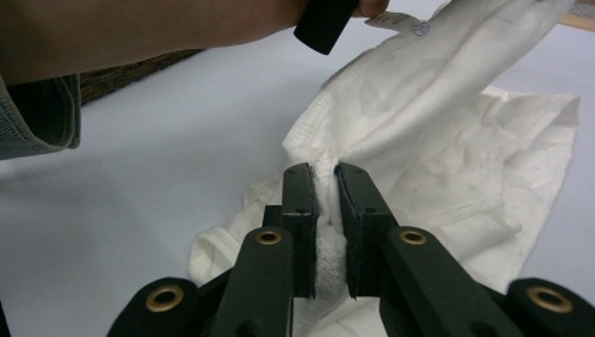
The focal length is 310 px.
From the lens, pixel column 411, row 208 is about seventeen centimetres away.
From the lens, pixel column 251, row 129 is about twenty-three centimetres away.
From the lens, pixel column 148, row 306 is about five centimetres away.
